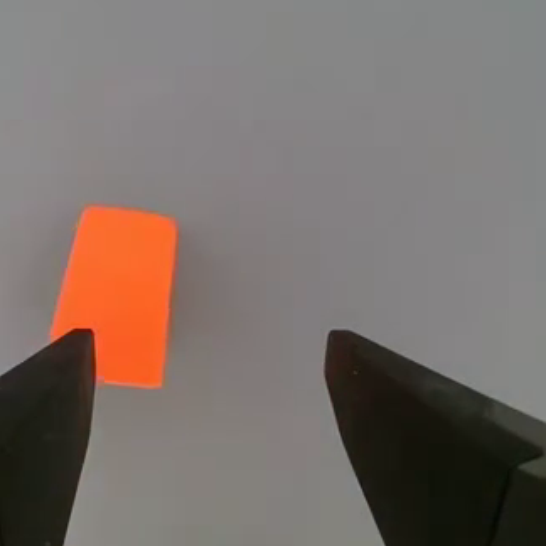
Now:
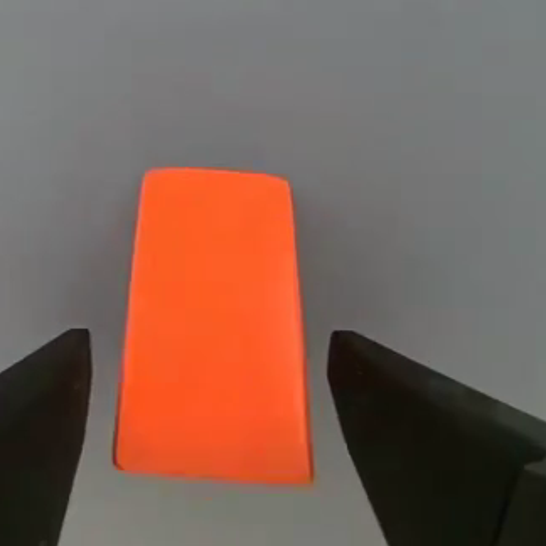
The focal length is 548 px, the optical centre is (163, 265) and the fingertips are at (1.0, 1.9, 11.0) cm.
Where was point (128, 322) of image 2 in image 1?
[54, 326]
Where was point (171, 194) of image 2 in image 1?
[99, 226]
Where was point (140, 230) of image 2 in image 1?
[74, 253]
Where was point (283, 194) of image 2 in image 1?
[171, 230]
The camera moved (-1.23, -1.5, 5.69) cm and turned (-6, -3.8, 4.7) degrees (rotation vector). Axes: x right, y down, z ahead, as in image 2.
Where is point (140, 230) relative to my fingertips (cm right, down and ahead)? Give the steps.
Match in image 1: (74, 253)
Lens distortion: small
Without the rotation = (74, 253) rotated by (6, 3.8, -4.7) degrees = (107, 202)
Parallax in x = 107 − 140 = -33 px
Pixels from centre = 107 − 163 = -56 px
Depth = (focal length × move right − pixels from centre × move ahead) / parallax = (548 × (-1.23) − (-56) × 5.69) / (-33) = (-674.04 − (-318.64)) / (-33) = -355.4 / (-33) = 10.8 cm
Right of the camera = (x − centre x) × depth / focal length = (140 − 163) × 10.8 / 548 = -0.5 cm
Down from the camera = (y − centre y) × depth / focal length = (230 − 265) × 10.8 / 548 = -0.7 cm
From the fingertips = (right, down, depth) − fingertips = (-0.5, -0.7, 10.8) − (1.0, 1.9, 11.0) = (-1.5, -2.6, -0.2) cm
Is that point where the fingertips would close? no
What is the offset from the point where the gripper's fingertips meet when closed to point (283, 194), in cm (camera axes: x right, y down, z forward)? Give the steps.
Match in image 1: (171, 230)
Lens distortion: small
Without the rotation = (171, 230) rotated by (6, 3.8, -4.7) degrees = (202, 170)
Parallax in x = 202 − 283 = -81 px
Pixels from centre = 202 − 163 = 39 px
Depth = (focal length × move right − pixels from centre × move ahead) / parallax = (548 × (-1.23) − 39 × 5.69) / (-81) = (-674.04 − 221.91) / (-81) = -895.95 / (-81) = 11.1 cm
Right of the camera = (x − centre x) × depth / focal length = (283 − 163) × 11.1 / 548 = 2.4 cm
Down from the camera = (y − centre y) × depth / focal length = (194 − 265) × 11.1 / 548 = -1.4 cm
From the fingertips = (right, down, depth) − fingertips = (2.4, -1.4, 11.1) − (1.0, 1.9, 11.0) = (1.4, -3.3, 0.1) cm
Is that point where the fingertips would close? no
